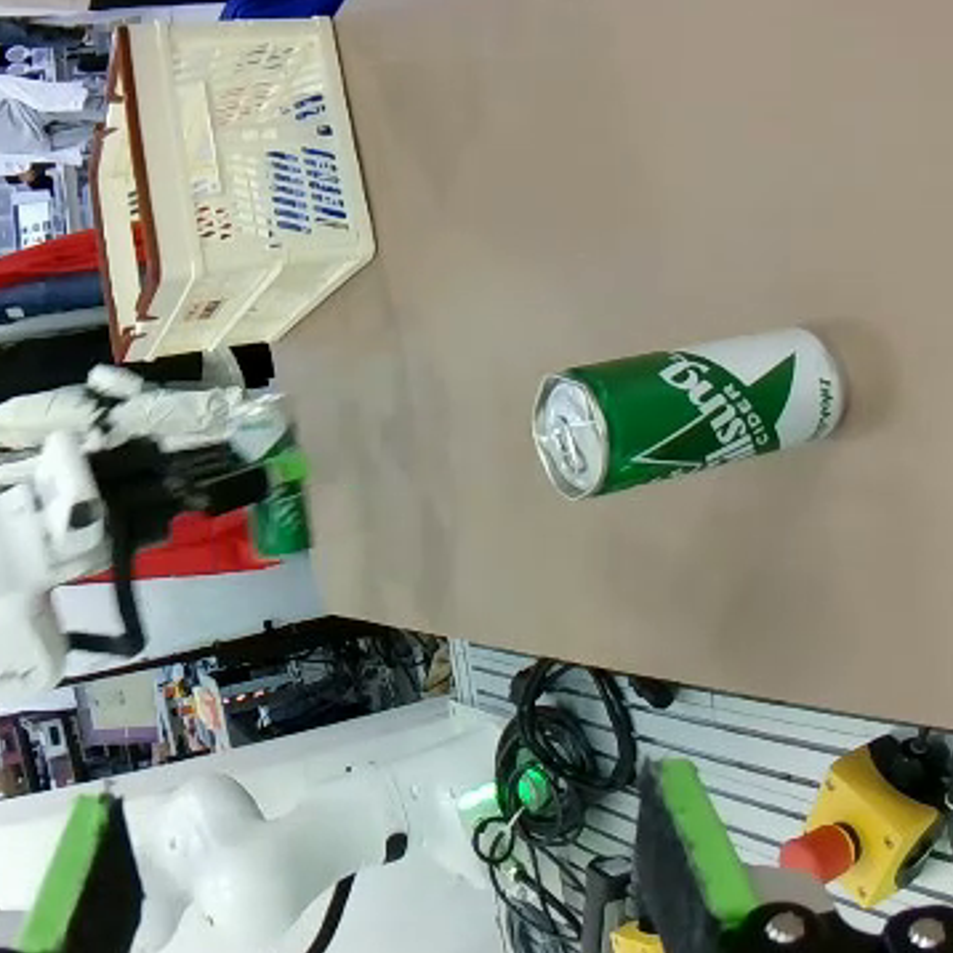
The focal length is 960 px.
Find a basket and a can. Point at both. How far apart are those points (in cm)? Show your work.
Basket: pixel (227, 187), depth: about 79.9 cm
Can: pixel (682, 419), depth: about 35.5 cm
Difference in the image plane: about 35.9 cm
Depth difference = 79.9 - 35.5 = 44.4 cm
Distance = sqrt(difference in the image plane^2 + depth difference^2) = sqrt(35.9^2 + 44.4^2) = 57.1 cm
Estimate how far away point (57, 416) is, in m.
2.014
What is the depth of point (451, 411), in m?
0.773
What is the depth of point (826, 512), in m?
0.418
